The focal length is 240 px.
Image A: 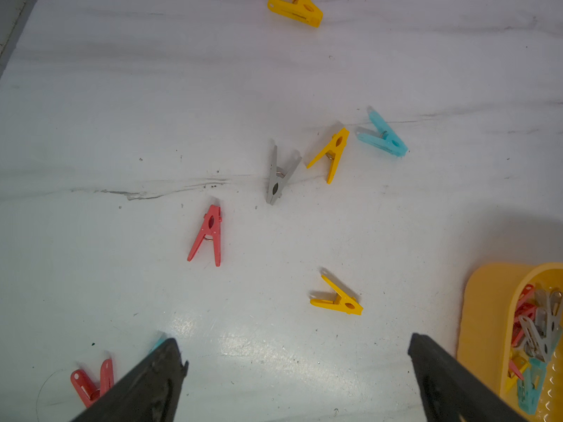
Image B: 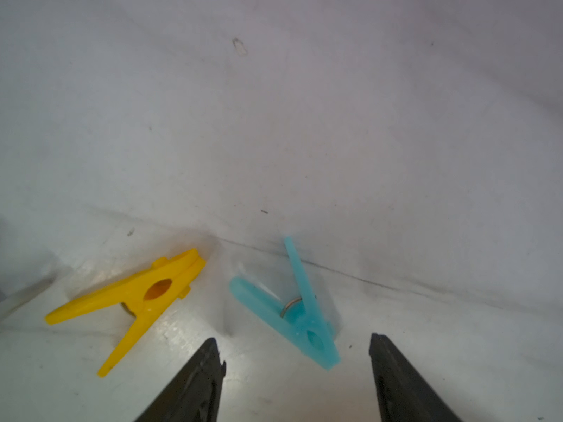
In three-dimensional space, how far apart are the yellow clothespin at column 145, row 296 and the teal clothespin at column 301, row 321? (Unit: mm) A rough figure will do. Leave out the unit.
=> 63
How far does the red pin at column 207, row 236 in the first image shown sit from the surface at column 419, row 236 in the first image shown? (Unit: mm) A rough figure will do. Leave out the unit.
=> 235
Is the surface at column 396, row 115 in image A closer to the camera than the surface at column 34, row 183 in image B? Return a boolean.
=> False
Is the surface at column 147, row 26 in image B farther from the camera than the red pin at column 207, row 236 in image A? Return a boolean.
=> False
